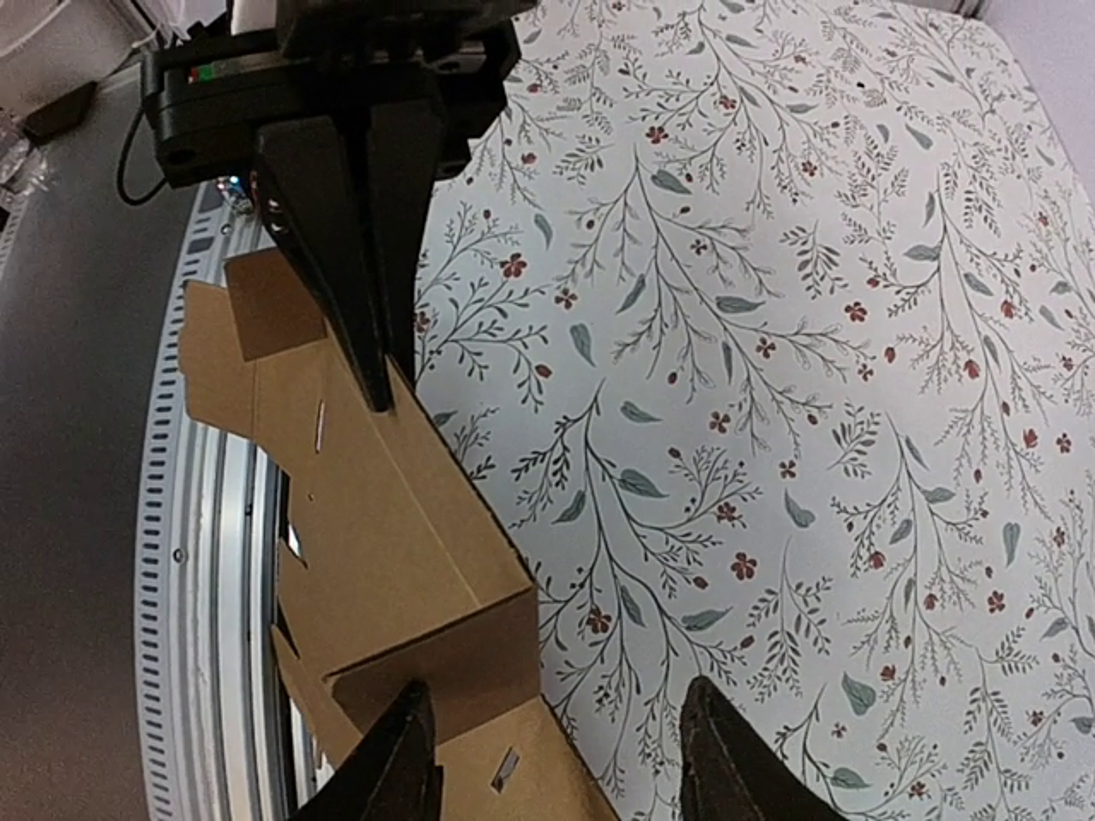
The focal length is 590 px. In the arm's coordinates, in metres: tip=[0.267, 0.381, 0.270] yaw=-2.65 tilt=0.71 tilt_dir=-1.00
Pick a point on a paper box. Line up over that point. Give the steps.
Paper box: pixel (271, 380)
Where the gripper would land: (587, 608)
Error right in the image ≈ -0.150 m
Error up in the image ≈ 0.116 m
Image right, in the arm's axes = (cos(yaw), sin(yaw)) = (cos(-2.65), sin(-2.65)) = (-0.882, -0.472)
Image up, in the arm's axes = (-sin(yaw), cos(yaw)) = (0.472, -0.882)
Move = error right · image right + error up · image up = -0.150 · (-0.882, -0.472) + 0.116 · (0.472, -0.882) = (0.187, -0.032) m
Goal = tip + move = (0.267, 0.381) + (0.187, -0.032) = (0.454, 0.349) m
Distance to move = √(0.187² + (-0.032)²) = 0.190 m
Lined up before moving (within 0.02 m)? 0.190 ≥ 0.02, so no
